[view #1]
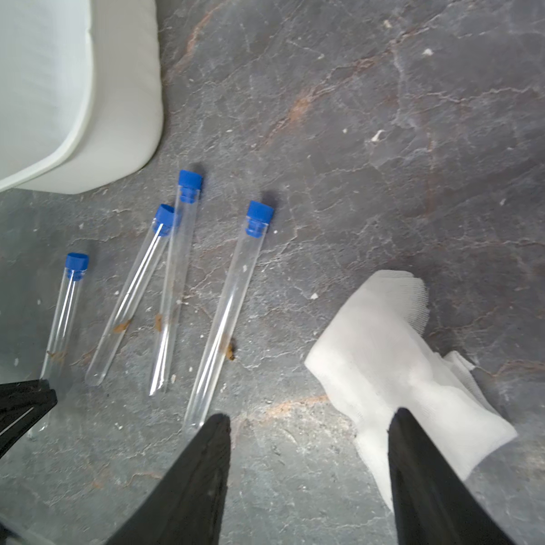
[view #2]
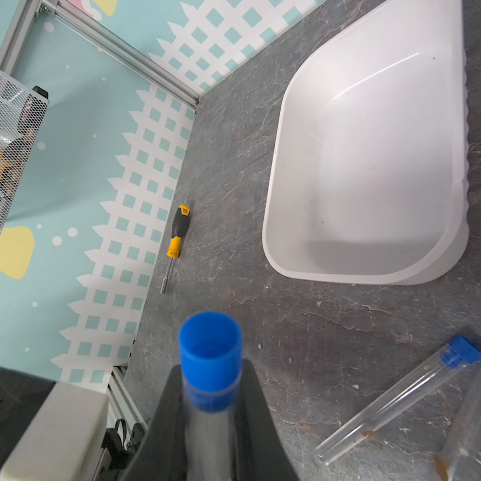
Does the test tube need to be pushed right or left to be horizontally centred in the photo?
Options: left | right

left

